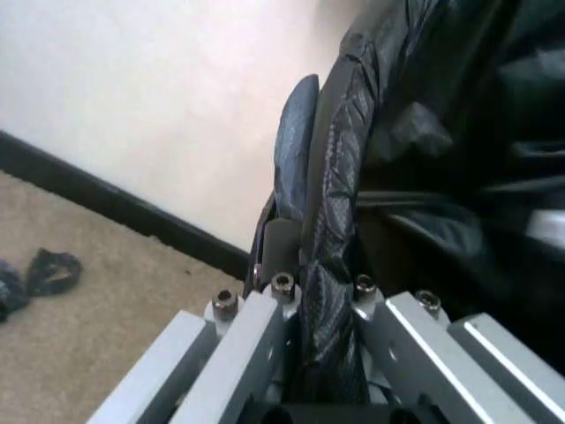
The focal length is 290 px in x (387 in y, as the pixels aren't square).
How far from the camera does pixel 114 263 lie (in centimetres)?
45.3

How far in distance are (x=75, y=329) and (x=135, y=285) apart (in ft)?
0.294

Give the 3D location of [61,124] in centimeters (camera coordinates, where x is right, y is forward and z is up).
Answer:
(-33.7, 43.7, 10.3)

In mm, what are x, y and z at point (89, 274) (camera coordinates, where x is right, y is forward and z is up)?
(-286, 426, -67)

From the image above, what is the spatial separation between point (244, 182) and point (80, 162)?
269 mm

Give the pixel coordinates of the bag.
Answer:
[441,132]

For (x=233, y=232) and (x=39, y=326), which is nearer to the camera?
(x=39, y=326)

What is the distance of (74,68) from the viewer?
0.401 metres

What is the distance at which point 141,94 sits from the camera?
41.3cm

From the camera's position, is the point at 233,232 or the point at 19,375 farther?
the point at 233,232

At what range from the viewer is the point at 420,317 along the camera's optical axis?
0.255ft

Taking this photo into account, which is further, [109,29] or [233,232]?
[233,232]

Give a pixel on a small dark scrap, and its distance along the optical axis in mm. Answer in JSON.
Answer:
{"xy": [35, 269], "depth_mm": 394}

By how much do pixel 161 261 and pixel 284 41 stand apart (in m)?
0.336

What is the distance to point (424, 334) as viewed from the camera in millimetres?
72

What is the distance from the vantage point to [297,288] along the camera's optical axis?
99mm

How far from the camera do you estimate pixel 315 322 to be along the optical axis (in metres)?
0.090

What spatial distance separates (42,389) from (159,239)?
0.743 feet

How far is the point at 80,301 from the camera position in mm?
398
